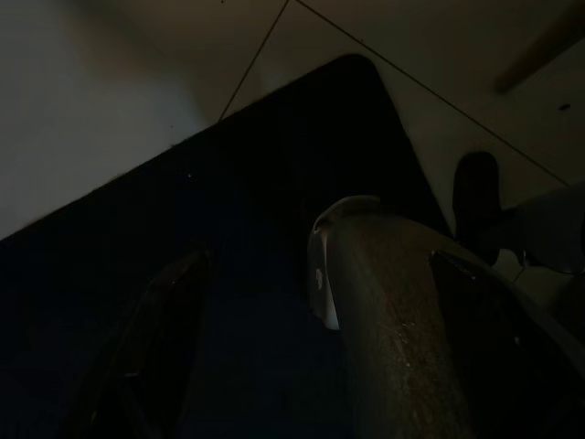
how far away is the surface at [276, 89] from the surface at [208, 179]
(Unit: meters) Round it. Approximately 0.17 meters.
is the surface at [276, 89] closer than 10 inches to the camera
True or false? False.
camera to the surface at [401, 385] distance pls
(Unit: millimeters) About 106 millimeters.
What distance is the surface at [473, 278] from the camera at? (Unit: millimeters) Maybe 89 millimeters.
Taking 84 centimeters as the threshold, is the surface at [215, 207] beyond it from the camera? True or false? False.
